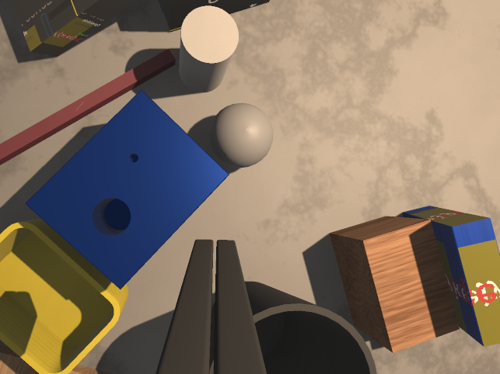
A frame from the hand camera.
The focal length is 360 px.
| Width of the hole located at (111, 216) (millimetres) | 18 |
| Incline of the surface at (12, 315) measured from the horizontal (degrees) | 90 |
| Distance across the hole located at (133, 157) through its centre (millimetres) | 5 |
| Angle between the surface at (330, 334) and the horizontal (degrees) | 83 |
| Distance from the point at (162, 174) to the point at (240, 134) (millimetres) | 53 |
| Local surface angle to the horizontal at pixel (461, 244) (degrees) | 16 |
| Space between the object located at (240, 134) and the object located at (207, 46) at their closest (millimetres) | 17 |
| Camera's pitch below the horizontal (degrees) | 78 |
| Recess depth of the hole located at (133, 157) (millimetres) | 5 |
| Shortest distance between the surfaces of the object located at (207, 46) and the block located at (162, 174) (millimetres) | 32 |
